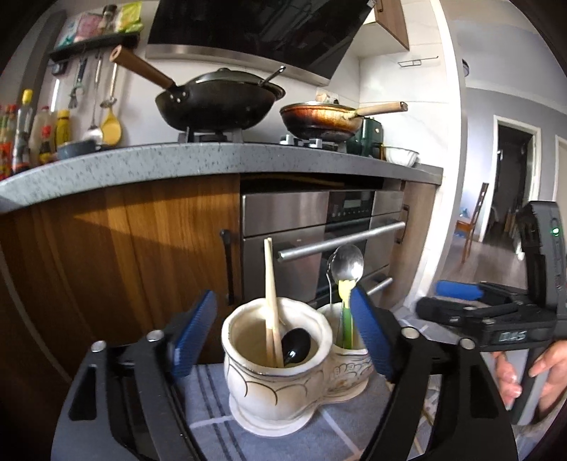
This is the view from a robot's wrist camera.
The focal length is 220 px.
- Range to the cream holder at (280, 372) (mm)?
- It's 120 mm away.
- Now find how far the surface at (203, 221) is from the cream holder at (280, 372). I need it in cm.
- About 26 cm.
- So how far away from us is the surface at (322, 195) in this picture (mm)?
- Around 456 mm.
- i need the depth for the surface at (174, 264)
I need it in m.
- The surface at (174, 264) sits about 0.32 m away.
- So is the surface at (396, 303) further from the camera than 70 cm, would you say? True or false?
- true
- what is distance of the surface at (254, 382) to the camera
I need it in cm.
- I'd say 13 cm.
